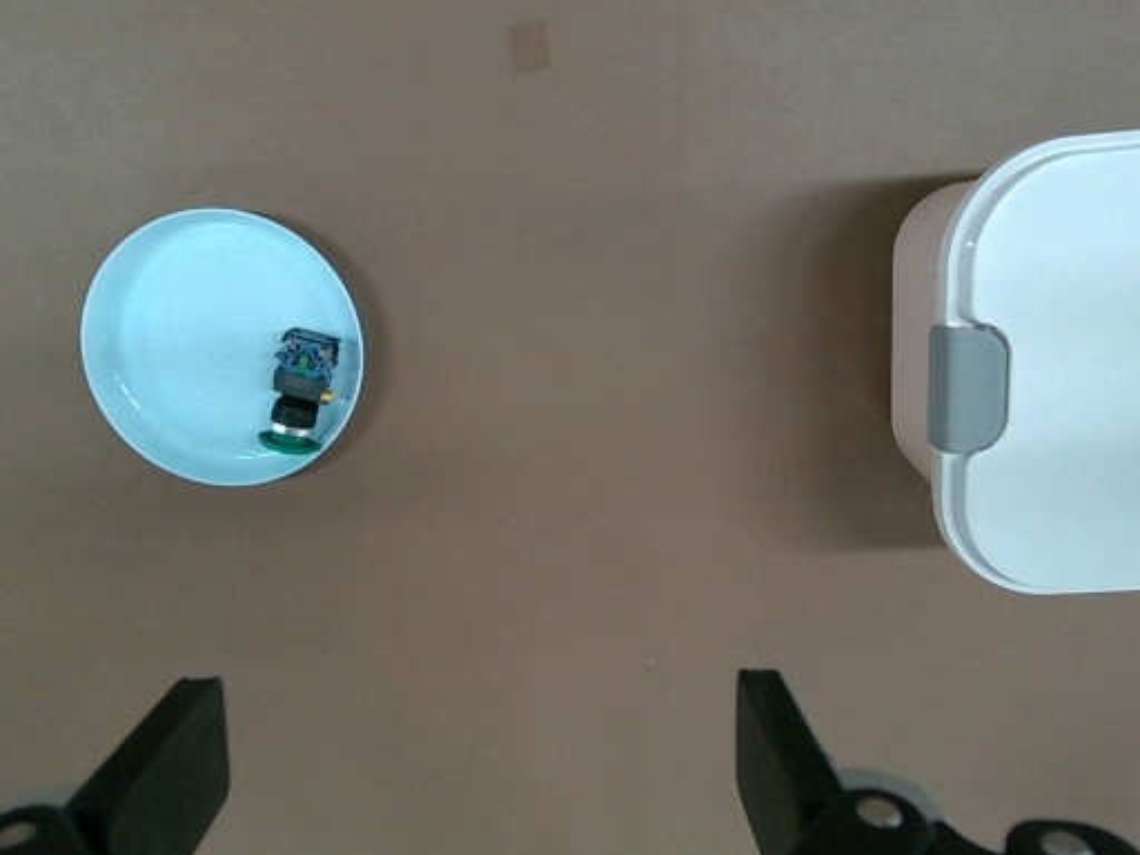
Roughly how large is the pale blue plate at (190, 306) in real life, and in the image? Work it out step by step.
True size ≈ 18.3 cm
Opposite edges: (81, 347), (361, 347)
Apparent size = 361 - 81 = 280 px
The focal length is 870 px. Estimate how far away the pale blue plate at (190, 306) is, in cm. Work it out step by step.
Depth = focal length × true size / apparent size = 870 × 18.3 / 280 = 56.9 cm
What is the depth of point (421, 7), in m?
0.532
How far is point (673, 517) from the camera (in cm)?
60.0
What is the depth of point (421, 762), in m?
0.641
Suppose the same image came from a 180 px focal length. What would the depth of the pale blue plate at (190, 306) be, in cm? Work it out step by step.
Depth = focal length × true size / apparent size = 180 × 18.3 / 280 = 11.8 cm
